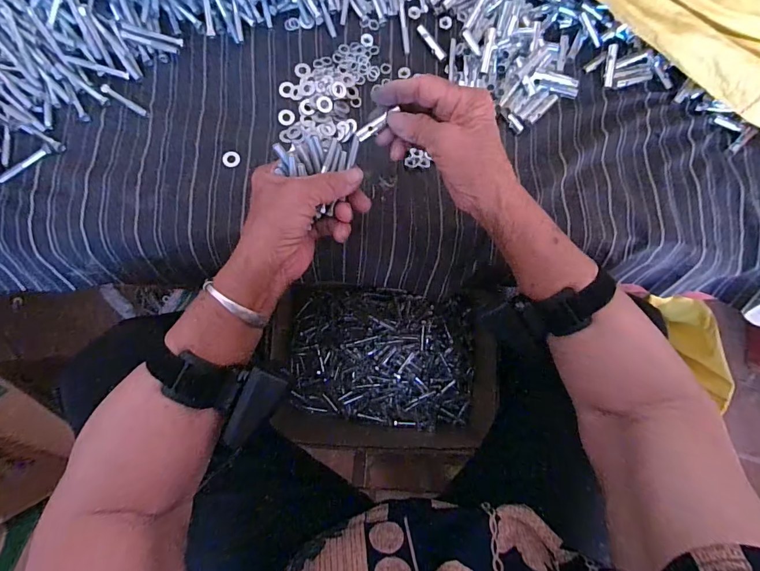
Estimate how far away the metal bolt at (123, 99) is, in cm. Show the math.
Edge pixels: (100, 85), (148, 115)
Physical size ≈ 5.7 cm
Size in pixels = sqrt((148 - 100)^2 + (115 - 85)^2) = 57 px
Focal length ≈ 400 px
Depth = focal length * physical size / size in pixels = 400 * 5.7 / 57 = 40.0 cm
